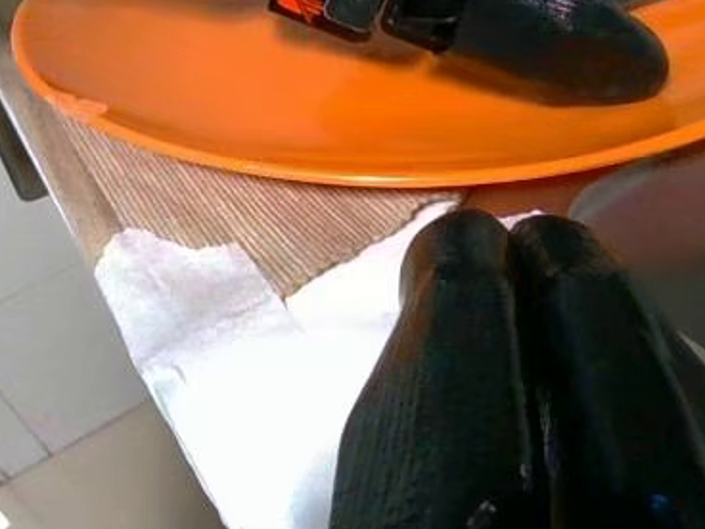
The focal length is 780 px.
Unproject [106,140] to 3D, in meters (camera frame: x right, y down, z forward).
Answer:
(-0.068, -0.035, 0.218)

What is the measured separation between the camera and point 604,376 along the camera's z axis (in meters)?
0.066

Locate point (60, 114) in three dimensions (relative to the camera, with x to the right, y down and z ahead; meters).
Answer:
(-0.085, -0.044, 0.230)

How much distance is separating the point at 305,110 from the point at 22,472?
39.57 inches

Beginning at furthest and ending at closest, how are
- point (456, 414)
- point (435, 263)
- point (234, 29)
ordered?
point (234, 29) → point (435, 263) → point (456, 414)

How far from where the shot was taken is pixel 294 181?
7.78 inches

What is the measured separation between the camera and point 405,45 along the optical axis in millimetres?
225

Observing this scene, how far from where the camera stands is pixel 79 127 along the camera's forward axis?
0.736ft

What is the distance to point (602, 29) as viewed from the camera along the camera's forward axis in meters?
0.183

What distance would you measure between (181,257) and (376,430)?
0.127 m

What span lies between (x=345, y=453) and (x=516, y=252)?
0.117 ft

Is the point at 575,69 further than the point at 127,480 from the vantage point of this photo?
No

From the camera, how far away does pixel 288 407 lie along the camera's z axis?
0.508 feet

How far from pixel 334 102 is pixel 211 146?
0.038 meters

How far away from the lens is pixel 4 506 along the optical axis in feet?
3.445

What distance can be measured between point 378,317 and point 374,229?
2.6cm

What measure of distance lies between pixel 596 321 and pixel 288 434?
9.1 cm

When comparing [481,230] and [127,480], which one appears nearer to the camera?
[481,230]

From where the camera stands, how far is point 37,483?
3.477 feet

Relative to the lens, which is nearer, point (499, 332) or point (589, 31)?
point (499, 332)

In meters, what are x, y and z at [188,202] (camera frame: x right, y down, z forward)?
(-0.041, -0.016, 0.198)

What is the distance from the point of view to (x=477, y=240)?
0.090 m

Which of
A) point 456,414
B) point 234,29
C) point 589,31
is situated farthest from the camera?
point 234,29
